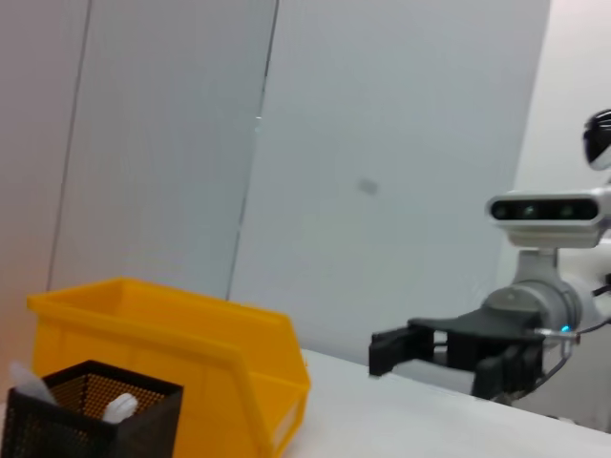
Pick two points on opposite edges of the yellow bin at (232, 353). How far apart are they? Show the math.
Physical size ≈ 23.7 cm
Opposite edges: (36, 340), (305, 403)
Size in pixels = sqrt((305 - 36)^2 + (403 - 340)^2) = 276 px
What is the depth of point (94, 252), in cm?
62.5
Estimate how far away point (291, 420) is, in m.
0.512
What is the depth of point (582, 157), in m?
2.369
